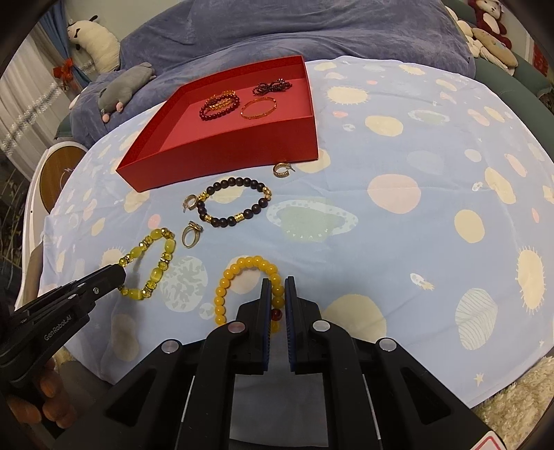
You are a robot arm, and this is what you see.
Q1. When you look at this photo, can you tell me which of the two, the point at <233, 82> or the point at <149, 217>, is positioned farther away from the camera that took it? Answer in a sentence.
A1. That's the point at <233, 82>.

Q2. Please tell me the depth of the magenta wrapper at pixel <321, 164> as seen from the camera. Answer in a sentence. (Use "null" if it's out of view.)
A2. null

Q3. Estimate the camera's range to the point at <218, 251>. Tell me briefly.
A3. Maybe 17.4 centimeters.

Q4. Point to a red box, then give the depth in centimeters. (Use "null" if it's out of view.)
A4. <221, 155>, 19.5 centimeters

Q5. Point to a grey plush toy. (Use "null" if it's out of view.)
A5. <125, 86>

